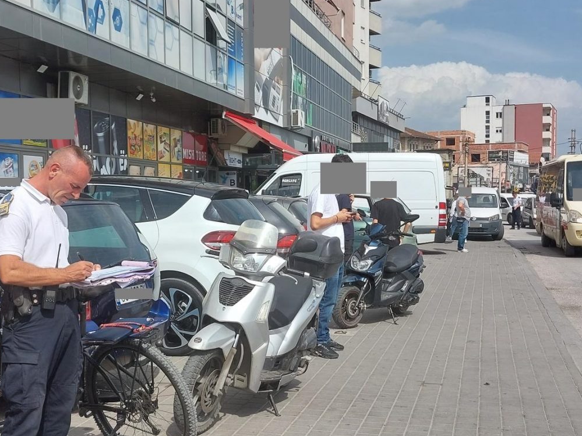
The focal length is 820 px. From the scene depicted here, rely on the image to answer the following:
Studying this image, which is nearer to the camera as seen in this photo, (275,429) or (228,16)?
(275,429)

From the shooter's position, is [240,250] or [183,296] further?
[183,296]

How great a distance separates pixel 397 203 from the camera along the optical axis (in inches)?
506

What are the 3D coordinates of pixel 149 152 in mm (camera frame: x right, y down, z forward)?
(-4028, -1870, 23083)

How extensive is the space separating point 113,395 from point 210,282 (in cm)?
312

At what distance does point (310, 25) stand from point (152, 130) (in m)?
18.4

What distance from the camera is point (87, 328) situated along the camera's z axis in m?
4.87

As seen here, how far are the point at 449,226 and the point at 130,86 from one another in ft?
36.4

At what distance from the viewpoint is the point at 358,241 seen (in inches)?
476

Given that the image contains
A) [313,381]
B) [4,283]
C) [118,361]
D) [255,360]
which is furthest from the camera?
[313,381]

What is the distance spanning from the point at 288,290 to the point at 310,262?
0.44 m

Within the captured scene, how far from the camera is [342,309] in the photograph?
31.4 feet

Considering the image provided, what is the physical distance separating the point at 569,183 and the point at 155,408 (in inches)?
718

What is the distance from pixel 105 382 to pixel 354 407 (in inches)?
83.7

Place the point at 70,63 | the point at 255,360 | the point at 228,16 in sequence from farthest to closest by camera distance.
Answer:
1. the point at 228,16
2. the point at 70,63
3. the point at 255,360

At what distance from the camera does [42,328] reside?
144 inches

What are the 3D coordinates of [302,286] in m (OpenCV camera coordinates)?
(0.08, 0.51, 6.06)

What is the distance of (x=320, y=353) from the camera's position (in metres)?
7.76

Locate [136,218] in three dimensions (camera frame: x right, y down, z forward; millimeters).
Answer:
(-1541, 6, 8059)

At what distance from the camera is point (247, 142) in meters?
31.1

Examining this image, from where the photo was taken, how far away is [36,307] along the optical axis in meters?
3.62

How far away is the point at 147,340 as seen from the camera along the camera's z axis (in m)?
4.61
